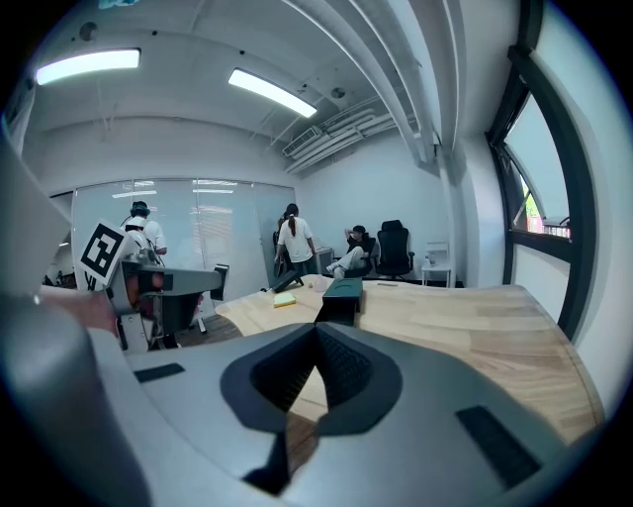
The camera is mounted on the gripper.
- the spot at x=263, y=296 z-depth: 89.0 centimeters
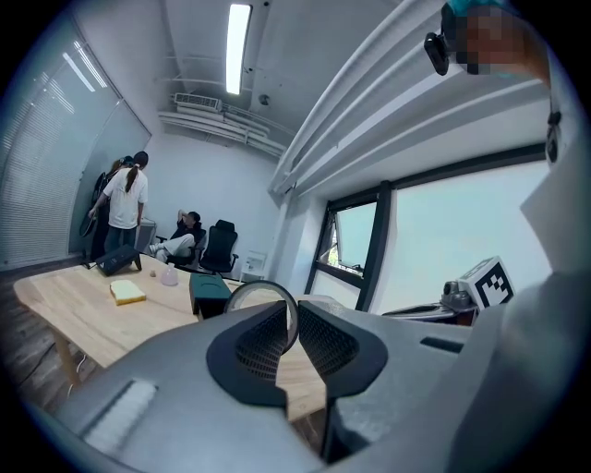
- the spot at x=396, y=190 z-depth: 102.5 centimeters
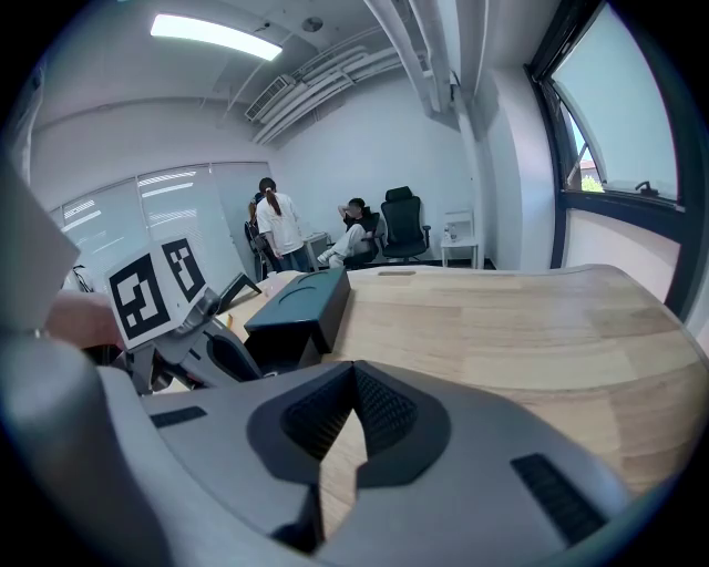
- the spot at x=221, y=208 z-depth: 207.3 centimeters
